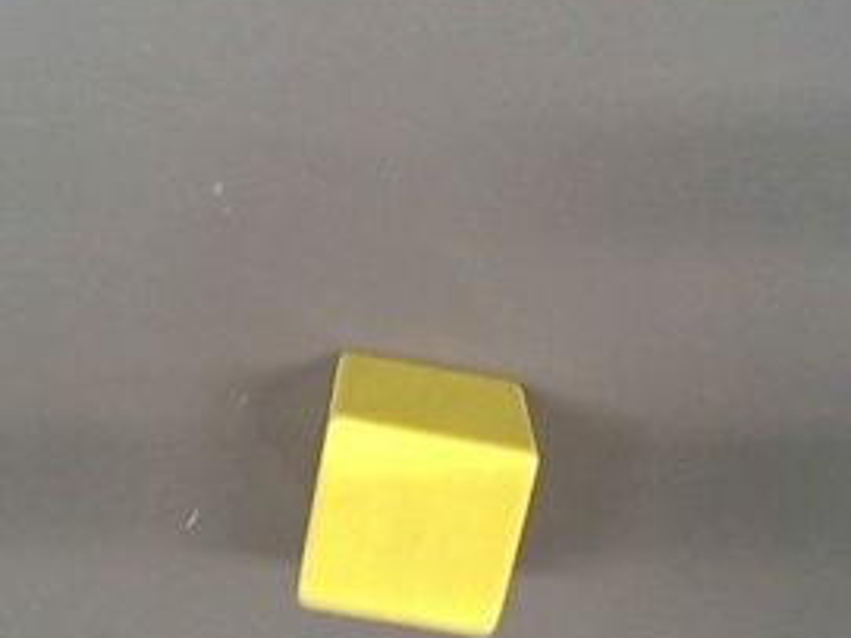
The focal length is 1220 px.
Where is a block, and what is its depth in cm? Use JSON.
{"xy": [419, 491], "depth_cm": 28.4}
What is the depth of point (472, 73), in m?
0.30
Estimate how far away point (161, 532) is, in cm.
34.0
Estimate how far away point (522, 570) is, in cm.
34.3
